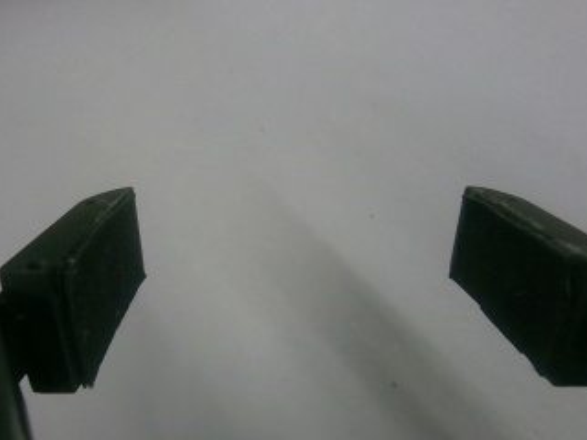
[request] What depth would a depth sensor at the camera report for pixel (345, 140)? Round it.
[reply] Maybe 18 cm.
[request] Can you tell me whether pixel (488, 33) or pixel (509, 154) is closer to the camera?
[reply] It's pixel (509, 154).
[request] Next, the distance between pixel (345, 140) and pixel (252, 228). Round it.
[reply] Best guess: 6 cm.
[request] Is pixel (507, 204) or pixel (509, 362) the nearer one?
[reply] pixel (507, 204)
[request] Length of the straight line joining pixel (509, 154) and pixel (488, 33)? Round it.
[reply] ~8 cm
[request] Say the depth of pixel (252, 228). Round it.
[reply] The camera is 17 cm from pixel (252, 228).
